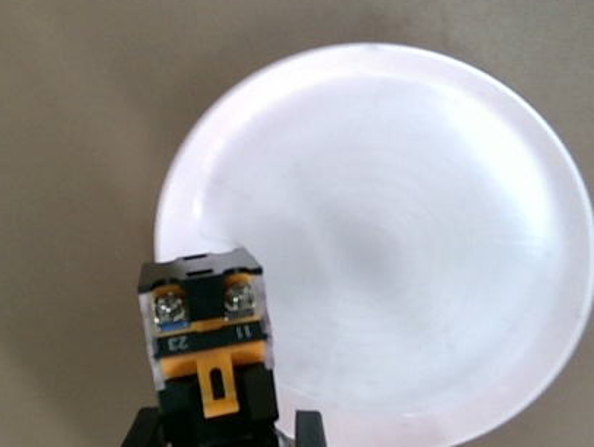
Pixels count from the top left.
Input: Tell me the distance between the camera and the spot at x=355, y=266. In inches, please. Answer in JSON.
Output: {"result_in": 10.2}
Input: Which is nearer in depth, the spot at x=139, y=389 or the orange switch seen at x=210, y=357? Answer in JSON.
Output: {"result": "orange switch seen at x=210, y=357"}
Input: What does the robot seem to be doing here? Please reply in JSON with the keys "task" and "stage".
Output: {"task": "moving a black and orange electrical part to or from a white plate", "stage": "the part is at the gripper, over the plate's edge"}
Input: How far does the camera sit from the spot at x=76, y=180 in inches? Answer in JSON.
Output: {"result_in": 10.8}
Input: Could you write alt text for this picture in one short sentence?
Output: A black and orange electrical component with screw terminals is held near the edge of a round white plate on a brown surface.
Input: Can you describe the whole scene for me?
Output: A round, shiny white plate sits empty on a plain brownish surface. In front of it, at the lower left, a black and orange electrical component with two metal screws and printed numbers appears between the dark fingers of a gripper.
